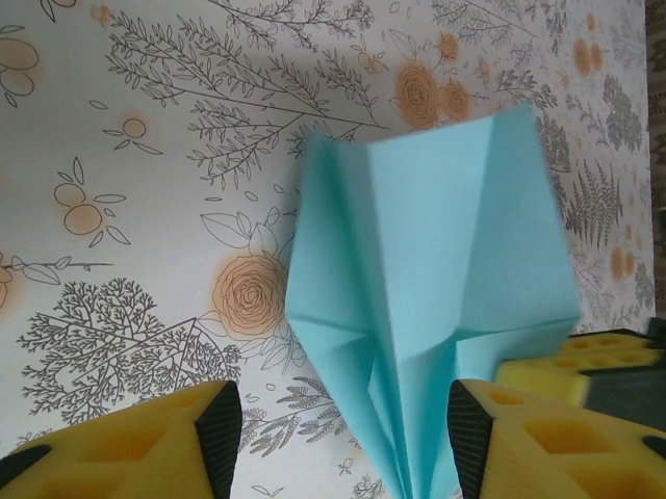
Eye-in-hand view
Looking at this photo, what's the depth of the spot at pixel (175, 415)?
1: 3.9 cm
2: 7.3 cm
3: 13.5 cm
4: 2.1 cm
2
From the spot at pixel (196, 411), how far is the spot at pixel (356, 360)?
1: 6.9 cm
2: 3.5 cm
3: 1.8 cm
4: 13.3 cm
4
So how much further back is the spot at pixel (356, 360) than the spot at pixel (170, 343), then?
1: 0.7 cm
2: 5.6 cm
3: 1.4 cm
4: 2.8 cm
4
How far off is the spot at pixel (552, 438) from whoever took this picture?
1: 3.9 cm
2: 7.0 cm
2
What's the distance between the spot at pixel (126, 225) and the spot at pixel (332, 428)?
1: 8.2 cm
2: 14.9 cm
2
